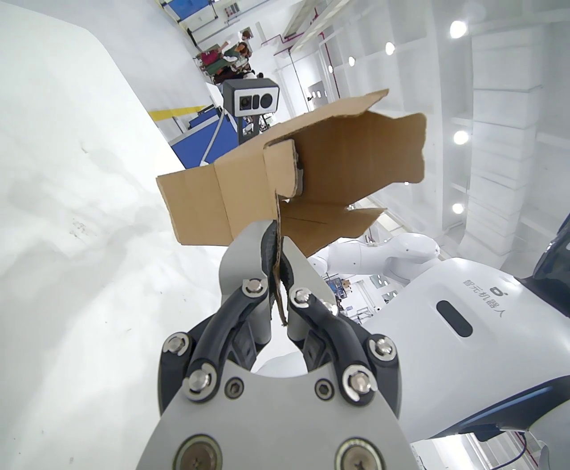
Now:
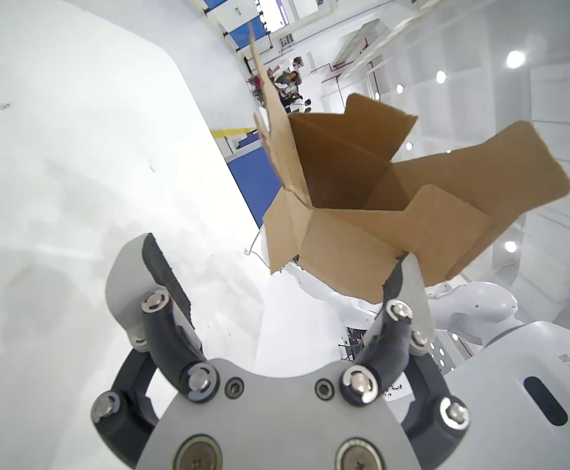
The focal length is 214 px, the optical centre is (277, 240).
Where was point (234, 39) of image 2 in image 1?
[173, 10]
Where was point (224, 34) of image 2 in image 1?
[162, 4]
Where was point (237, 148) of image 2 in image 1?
[187, 128]
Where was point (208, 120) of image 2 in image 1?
[154, 100]
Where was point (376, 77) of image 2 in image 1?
[328, 49]
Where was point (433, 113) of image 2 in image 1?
[384, 85]
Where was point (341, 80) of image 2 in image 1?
[293, 53]
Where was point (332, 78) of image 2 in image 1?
[284, 50]
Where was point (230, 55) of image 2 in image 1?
[171, 27]
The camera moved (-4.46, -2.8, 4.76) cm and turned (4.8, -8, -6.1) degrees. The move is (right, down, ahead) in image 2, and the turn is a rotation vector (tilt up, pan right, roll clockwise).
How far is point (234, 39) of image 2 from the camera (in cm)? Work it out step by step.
In image 1: (173, 10)
Lens distortion: too large to triangulate
Depth ~ 477.9 cm
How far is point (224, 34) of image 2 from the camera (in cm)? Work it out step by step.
In image 1: (162, 4)
Lens distortion: too large to triangulate
Depth ~ 452.3 cm
